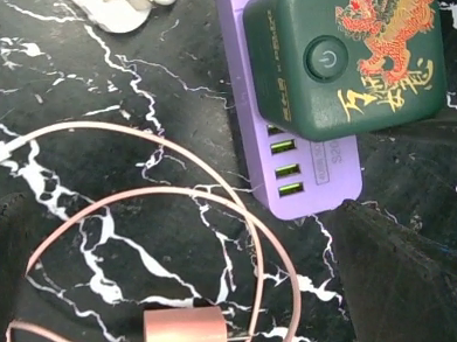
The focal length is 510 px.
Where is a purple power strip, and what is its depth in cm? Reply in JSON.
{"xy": [327, 160], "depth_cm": 24.1}
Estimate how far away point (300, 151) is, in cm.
23.9
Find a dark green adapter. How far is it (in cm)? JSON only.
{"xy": [345, 37], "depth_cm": 16.7}
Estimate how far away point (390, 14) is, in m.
0.17
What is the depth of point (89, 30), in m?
0.25
